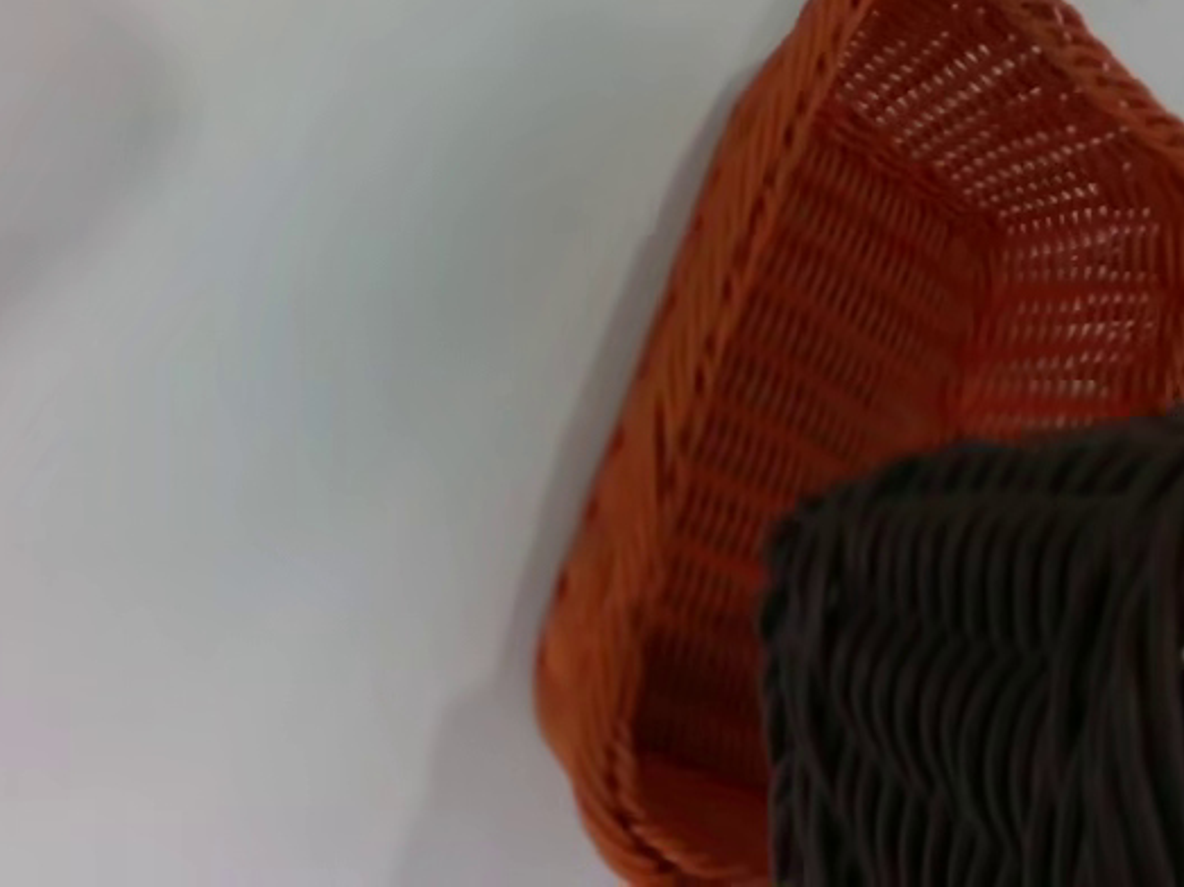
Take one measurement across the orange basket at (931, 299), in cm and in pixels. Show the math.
True span ≈ 28.9 cm
Edge pixels: (540, 723), (1115, 59)
Span in the image = √((1115 − 540)² + (723 − 59)²) = 878 px
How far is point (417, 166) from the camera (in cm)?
40.1
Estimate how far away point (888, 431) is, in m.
0.501
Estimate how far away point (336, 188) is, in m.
0.386
